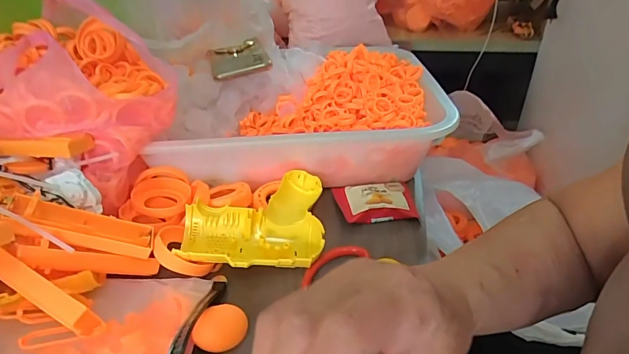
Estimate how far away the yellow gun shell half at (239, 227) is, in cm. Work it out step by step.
Edge pixels: (184, 227), (324, 227)
Physical size ≈ 14.0 cm
Size in the image = 324 - 184 = 140 px
Focal length ≈ 410 px
Depth = focal length · physical size / size in the image = 410 · 14.0 / 140 = 41.0 cm
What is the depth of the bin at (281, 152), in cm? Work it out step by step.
Edge pixels: (151, 166), (413, 54)
Physical size ≈ 35.8 cm
Size in the image = √((413 - 151)² + (166 - 54)²) = 285 px
Depth = focal length · physical size / size in the image = 410 · 35.8 / 285 = 51.5 cm
